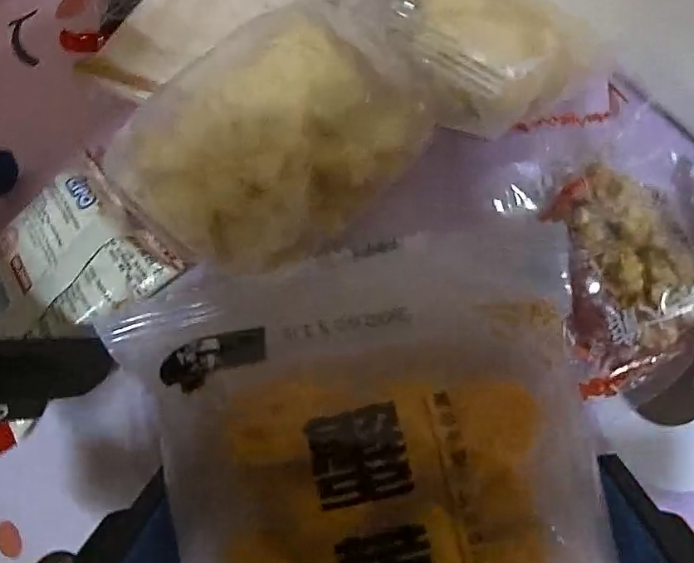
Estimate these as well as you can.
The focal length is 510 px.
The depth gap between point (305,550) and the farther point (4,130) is 12.3 cm.
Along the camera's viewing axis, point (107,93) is 20.3 cm out.
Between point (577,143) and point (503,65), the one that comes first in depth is point (503,65).
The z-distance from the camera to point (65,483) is 14.1 cm.
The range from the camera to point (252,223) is 14.2 cm.
